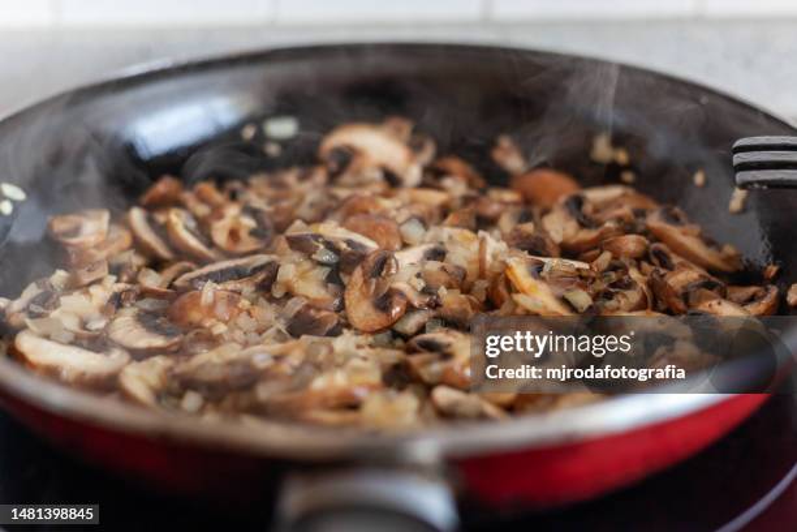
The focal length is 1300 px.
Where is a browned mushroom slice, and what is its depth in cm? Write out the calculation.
Position in the image: (70, 360)
Edges: (14, 346), (119, 370)
Size in pixels = √((119 − 14)² + (370 − 346)²) = 108 px
Real size ≈ 3.7 cm
Distance = focal length × real size ÷ size in pixels = 1300 × 3.7 ÷ 108 = 44.5 cm
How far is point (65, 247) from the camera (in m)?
0.528
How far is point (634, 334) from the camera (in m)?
0.466
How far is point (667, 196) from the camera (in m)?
0.565
